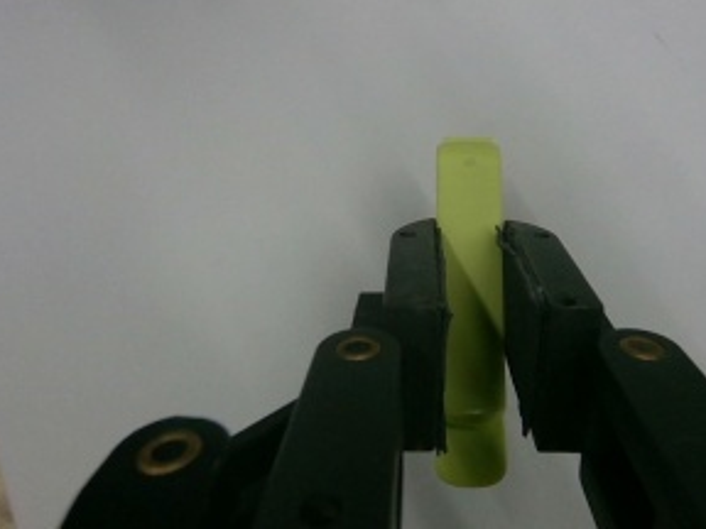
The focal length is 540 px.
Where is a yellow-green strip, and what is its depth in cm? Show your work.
Position in the image: (471, 204)
Edges: (471, 138), (471, 486)
Apparent span = 486 - 138 = 348 px
Physical span ≈ 6.6 cm
Distance from the camera = focal length × physical span / apparent span = 540 × 6.6 / 348 = 10.2 cm
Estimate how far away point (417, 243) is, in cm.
9.5
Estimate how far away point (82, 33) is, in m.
0.151
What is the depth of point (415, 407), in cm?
7.8
